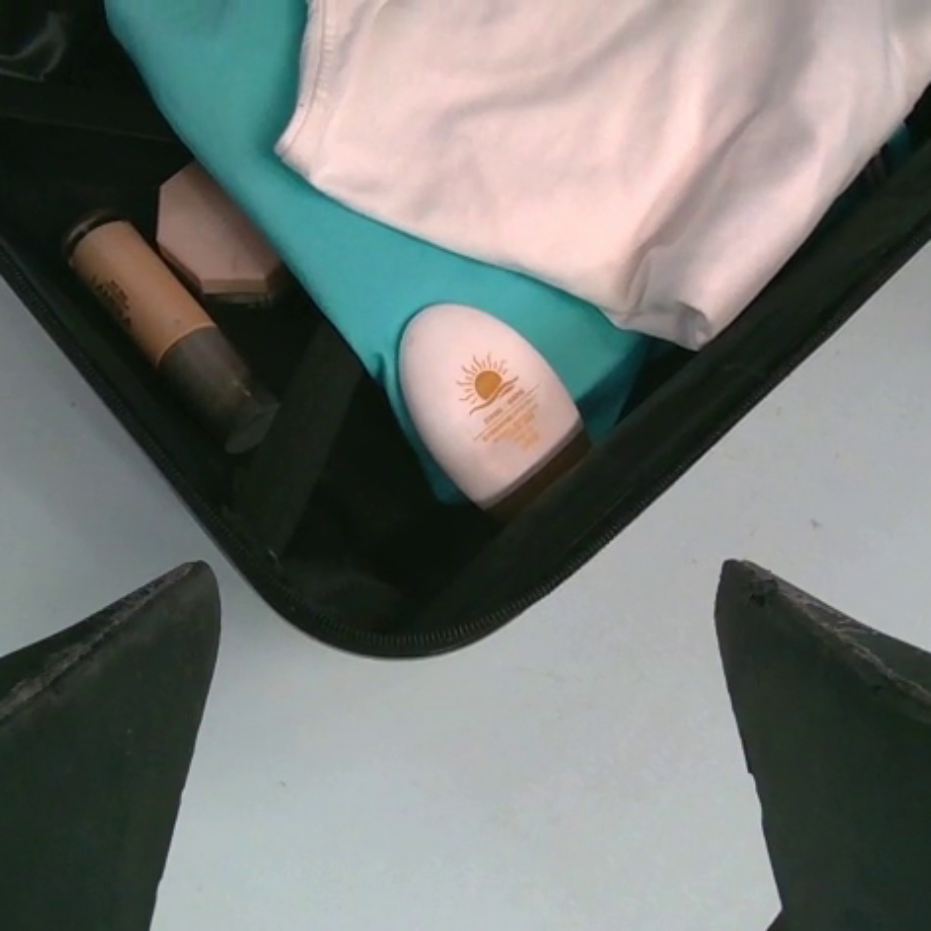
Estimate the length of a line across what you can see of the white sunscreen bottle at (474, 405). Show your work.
Physical size ≈ 5.9 cm
Endpoints: (424, 443), (541, 356)
Apparent size = √((541 − 424)² + (443 − 356)²) = 146 px
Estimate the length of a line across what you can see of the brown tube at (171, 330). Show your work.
Physical size ≈ 3.0 cm
Endpoints: (144, 353), (201, 306)
Apparent size = √((201 − 144)² + (353 − 306)²) = 74 px
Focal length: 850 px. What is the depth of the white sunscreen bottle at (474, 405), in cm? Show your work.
Depth = focal length × physical size ÷ apparent size = 850 × 5.9 ÷ 146 = 34.3 cm
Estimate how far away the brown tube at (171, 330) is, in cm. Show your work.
Depth = focal length × physical size ÷ apparent size = 850 × 3.0 ÷ 74 = 34.5 cm
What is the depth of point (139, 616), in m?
0.114
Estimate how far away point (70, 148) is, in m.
0.373
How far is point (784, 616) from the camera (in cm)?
11.7
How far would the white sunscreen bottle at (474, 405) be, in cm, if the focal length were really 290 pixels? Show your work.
Depth = focal length × physical size ÷ apparent size = 290 × 5.9 ÷ 146 = 11.7 cm
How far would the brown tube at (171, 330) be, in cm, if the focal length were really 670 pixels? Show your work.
Depth = focal length × physical size ÷ apparent size = 670 × 3.0 ÷ 74 = 27.2 cm
